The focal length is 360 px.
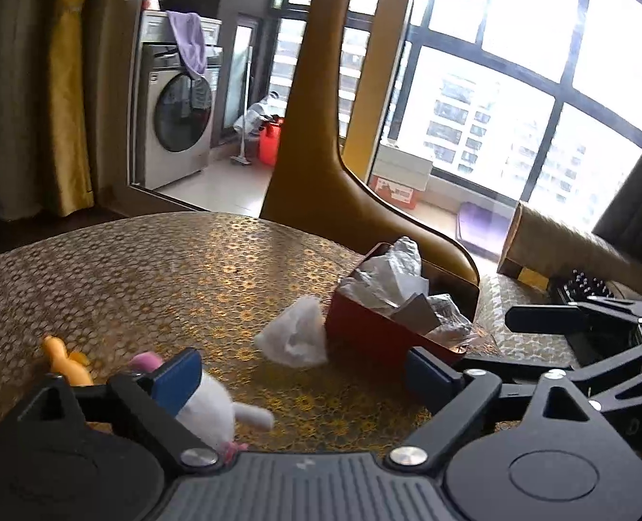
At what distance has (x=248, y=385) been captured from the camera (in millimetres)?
356

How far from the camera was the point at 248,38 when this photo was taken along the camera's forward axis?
6.981 ft

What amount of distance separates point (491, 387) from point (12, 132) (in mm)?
1762

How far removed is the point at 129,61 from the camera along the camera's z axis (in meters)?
1.162

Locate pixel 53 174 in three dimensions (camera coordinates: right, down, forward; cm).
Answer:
(-114.0, -37.6, 118.6)

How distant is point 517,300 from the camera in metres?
0.715

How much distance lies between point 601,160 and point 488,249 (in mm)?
1229

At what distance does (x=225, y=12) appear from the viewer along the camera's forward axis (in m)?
1.747

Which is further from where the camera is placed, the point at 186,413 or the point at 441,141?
the point at 441,141

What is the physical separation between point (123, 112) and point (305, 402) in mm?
1480

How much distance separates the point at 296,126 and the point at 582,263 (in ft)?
2.697

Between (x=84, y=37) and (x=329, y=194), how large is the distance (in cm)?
127.3

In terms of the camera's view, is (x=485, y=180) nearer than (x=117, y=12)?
No

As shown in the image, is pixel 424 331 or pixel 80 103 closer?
pixel 424 331

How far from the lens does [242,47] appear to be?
211.4cm

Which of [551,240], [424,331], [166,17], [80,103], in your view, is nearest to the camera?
[424,331]

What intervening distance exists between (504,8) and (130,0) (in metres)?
2.230

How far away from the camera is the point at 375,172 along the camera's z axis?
2285 millimetres

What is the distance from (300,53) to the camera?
76.8 cm

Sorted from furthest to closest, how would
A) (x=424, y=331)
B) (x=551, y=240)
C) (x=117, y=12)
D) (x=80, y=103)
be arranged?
(x=80, y=103), (x=117, y=12), (x=551, y=240), (x=424, y=331)

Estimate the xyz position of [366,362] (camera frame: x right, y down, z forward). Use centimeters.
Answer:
(5.6, 12.3, 42.1)

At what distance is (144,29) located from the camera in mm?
1229

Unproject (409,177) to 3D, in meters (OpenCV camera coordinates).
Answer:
(0.580, -0.542, 2.247)
